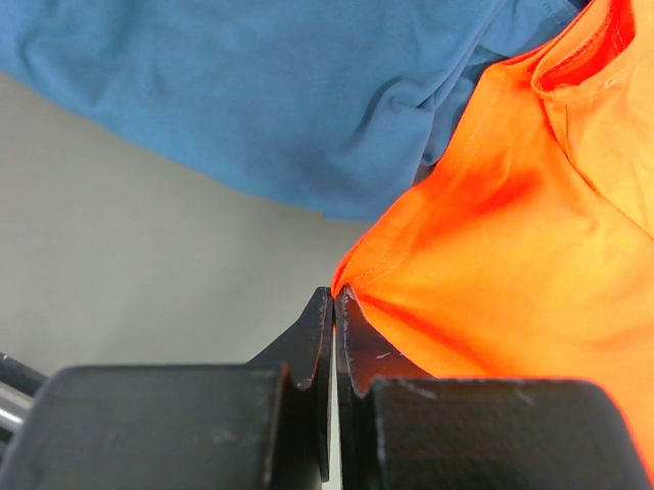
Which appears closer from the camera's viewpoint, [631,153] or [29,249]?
[631,153]

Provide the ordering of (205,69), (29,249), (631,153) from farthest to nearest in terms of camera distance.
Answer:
(29,249) > (631,153) > (205,69)

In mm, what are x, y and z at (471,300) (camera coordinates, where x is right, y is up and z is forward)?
(76, -30, 216)

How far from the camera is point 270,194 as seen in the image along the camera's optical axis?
0.200 metres

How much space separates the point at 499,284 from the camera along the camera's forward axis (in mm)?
221

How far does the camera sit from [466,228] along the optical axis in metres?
0.209

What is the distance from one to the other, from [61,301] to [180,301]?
3.03 inches

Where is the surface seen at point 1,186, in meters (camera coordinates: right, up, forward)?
(-0.201, 0.036, 0.240)

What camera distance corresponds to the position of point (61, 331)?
10.27 inches

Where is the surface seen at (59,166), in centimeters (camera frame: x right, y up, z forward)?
(-16.5, 4.8, 23.8)

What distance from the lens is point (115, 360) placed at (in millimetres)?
267

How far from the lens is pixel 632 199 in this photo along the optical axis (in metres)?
0.232

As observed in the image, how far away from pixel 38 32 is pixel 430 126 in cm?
20.2

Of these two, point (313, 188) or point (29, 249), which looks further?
point (29, 249)

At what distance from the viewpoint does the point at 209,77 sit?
0.196 m

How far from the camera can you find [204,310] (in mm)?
260

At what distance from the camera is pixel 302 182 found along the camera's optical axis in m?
0.199

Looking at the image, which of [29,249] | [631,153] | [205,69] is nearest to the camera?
[205,69]

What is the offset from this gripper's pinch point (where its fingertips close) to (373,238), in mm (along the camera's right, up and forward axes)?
(18, 23, 35)

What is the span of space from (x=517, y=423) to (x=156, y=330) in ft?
0.882

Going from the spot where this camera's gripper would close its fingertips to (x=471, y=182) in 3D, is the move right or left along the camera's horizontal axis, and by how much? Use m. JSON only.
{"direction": "right", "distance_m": 0.075}

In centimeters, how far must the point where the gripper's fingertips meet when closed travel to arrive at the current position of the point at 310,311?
3.5

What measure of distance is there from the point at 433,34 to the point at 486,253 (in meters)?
0.115

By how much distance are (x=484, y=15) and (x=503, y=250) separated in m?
0.118

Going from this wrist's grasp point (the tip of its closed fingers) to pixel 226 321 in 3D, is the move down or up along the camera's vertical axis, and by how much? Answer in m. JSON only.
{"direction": "down", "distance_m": 0.031}

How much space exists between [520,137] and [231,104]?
0.156 metres
